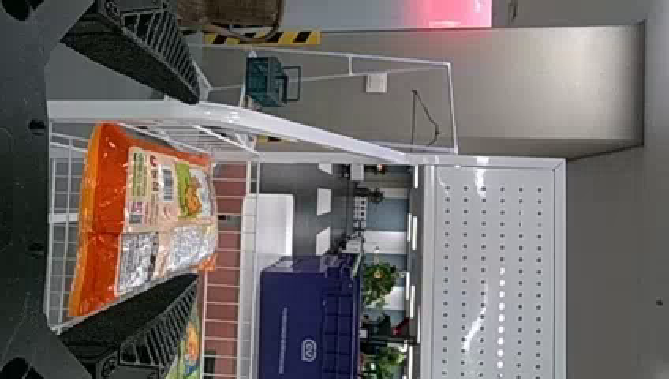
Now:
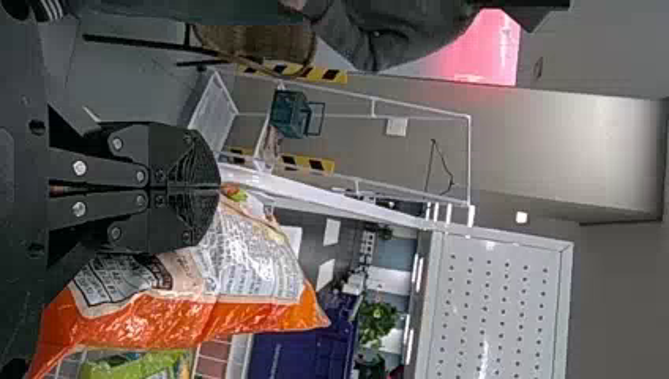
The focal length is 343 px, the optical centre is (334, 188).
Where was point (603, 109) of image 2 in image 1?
[581, 41]
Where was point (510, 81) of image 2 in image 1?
[486, 23]
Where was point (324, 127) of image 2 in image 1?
[302, 91]
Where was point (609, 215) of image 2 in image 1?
[593, 147]
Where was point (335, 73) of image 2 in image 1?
[307, 34]
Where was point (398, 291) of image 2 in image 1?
[395, 251]
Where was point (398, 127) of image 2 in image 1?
[378, 83]
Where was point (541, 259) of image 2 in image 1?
[535, 180]
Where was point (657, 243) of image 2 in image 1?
[639, 169]
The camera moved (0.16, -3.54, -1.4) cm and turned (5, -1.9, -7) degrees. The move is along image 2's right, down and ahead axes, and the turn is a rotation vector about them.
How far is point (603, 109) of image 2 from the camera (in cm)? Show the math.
In image 1: (581, 41)
Lens distortion: small
With the camera's turn undone = (581, 41) rotated by (-5, 1.9, 7) degrees = (605, 103)
Shift in y = 103 - 109 = -6 px, too small to triangulate
Depth ≈ 200.5 cm
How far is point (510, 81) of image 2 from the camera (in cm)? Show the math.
In image 1: (486, 23)
Lens distortion: small
With the camera's turn undone = (486, 23) rotated by (-5, 1.9, 7) degrees = (511, 76)
Shift in y = 76 - 81 = -5 px, too small to triangulate
Depth ≈ 219.4 cm
